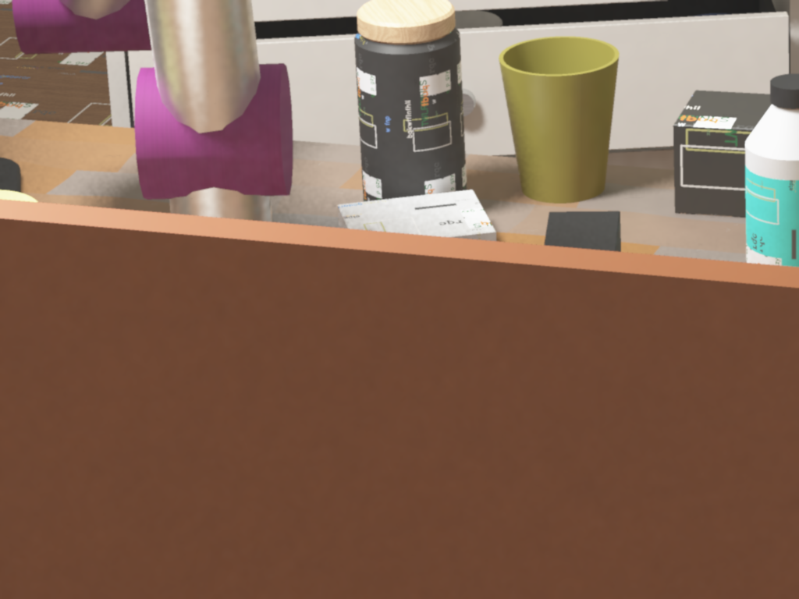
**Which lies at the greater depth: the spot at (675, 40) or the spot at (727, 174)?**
The spot at (675, 40)

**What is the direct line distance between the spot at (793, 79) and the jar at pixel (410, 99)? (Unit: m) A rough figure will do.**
Approximately 0.3 meters

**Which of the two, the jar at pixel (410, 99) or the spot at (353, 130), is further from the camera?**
The spot at (353, 130)

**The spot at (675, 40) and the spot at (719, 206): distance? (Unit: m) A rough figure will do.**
Approximately 1.0 meters

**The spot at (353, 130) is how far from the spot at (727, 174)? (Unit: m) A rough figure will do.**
Approximately 1.1 meters

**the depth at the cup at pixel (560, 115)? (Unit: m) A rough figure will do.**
Approximately 2.4 meters

